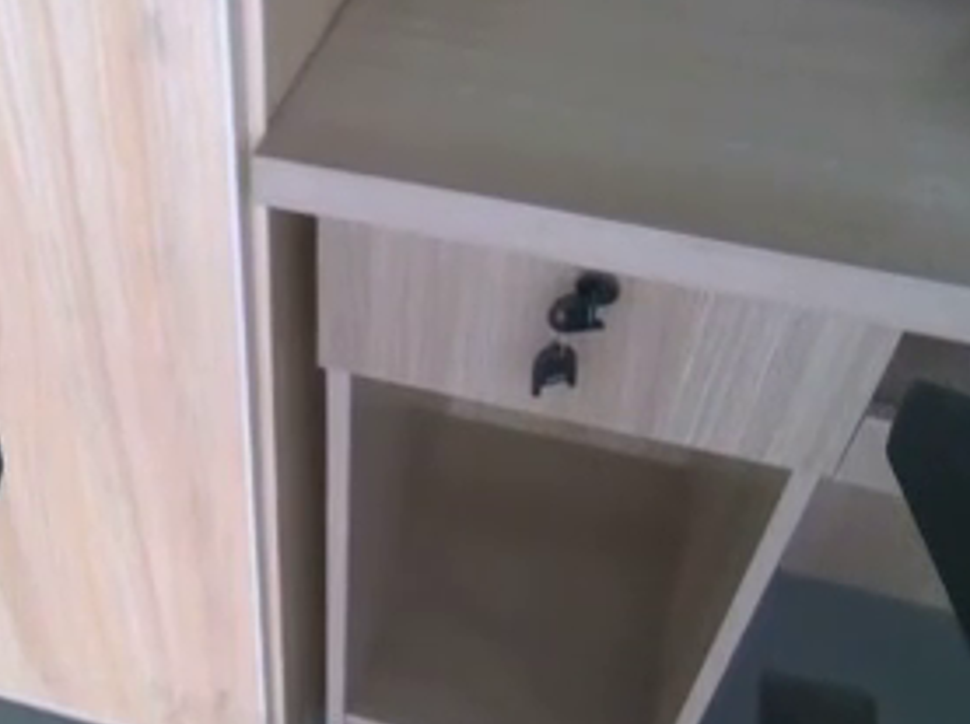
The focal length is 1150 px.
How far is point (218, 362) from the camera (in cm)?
65.1
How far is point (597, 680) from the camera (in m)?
1.006
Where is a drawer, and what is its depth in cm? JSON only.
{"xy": [733, 375], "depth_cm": 57.8}
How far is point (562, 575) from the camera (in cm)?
107.0
